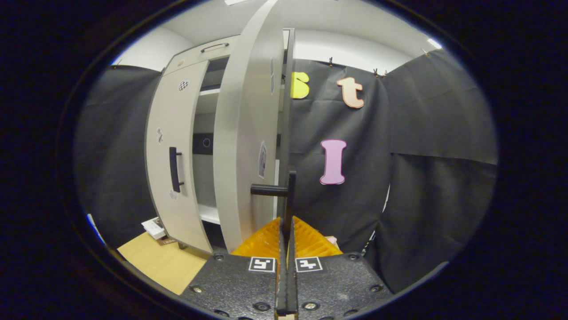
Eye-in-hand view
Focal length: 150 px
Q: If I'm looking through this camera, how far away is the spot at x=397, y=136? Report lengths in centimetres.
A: That's 71.6 cm.
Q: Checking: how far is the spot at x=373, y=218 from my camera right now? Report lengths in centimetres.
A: I'd say 84.8 cm.
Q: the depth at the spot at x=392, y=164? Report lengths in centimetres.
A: That's 77.5 cm.
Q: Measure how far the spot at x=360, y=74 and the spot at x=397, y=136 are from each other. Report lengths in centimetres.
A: About 60.7 cm.
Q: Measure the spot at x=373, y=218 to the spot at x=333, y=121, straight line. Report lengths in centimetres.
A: Roughly 85.7 cm in a straight line.
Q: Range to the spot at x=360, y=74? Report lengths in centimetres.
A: Its depth is about 78.8 cm.
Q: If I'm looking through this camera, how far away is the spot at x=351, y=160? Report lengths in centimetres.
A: Maybe 83.0 cm.
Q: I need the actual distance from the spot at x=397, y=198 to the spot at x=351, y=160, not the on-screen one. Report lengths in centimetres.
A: Roughly 45.7 cm.
